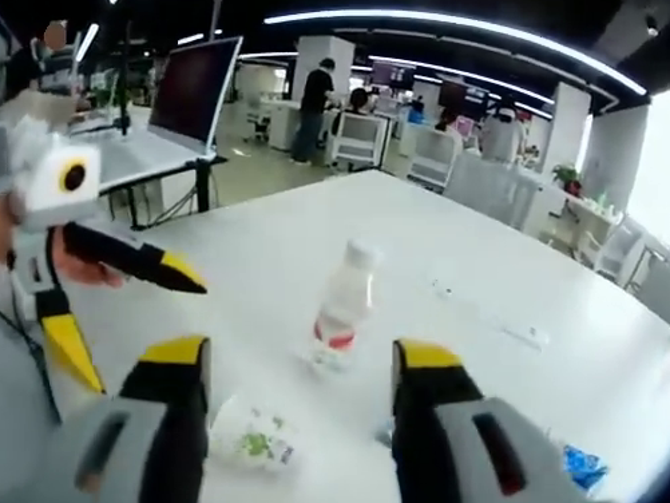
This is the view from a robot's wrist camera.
The true width of the bottle seen at (348,296) is 1.8 inches.
Looking through the camera, the cup seen at (250,439) is about 6.6 inches away.
